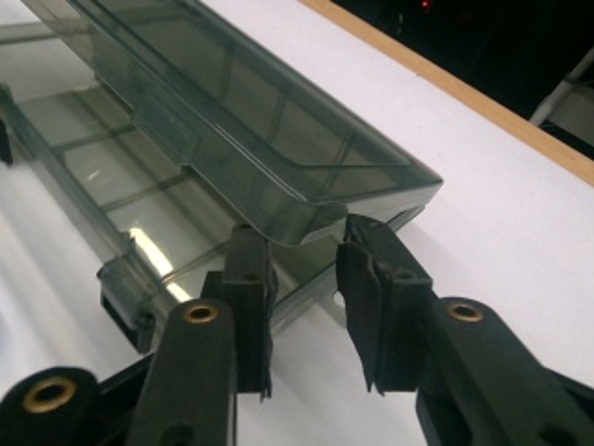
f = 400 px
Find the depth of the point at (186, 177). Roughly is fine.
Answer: 0.21m.
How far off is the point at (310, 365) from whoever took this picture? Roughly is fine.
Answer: 0.16m.
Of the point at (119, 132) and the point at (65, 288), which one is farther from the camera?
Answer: The point at (119, 132).
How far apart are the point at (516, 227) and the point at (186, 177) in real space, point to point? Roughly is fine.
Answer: 0.21m.
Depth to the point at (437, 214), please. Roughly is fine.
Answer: 0.25m.
